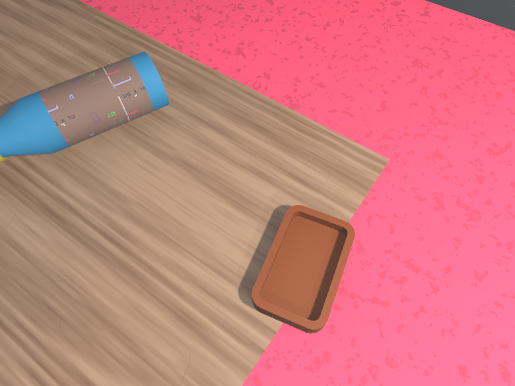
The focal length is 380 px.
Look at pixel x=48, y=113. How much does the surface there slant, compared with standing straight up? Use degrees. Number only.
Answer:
56
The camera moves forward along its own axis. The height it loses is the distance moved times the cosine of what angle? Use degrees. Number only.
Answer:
30
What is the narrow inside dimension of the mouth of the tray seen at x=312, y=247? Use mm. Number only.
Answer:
42
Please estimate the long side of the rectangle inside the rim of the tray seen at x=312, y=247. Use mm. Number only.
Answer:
73
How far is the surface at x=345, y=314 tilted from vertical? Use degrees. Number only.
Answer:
90
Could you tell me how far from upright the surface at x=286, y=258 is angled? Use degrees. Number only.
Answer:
90
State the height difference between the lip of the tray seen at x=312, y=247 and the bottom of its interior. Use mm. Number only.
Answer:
8
